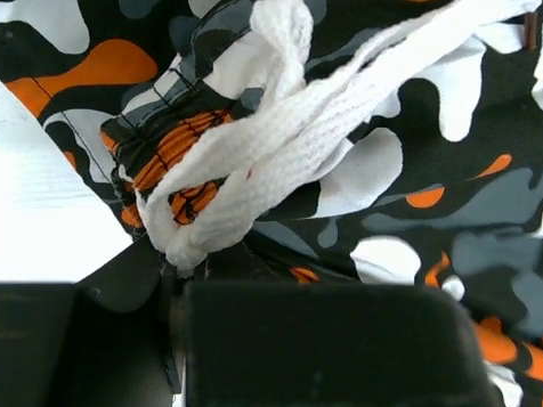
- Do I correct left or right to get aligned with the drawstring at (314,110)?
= right
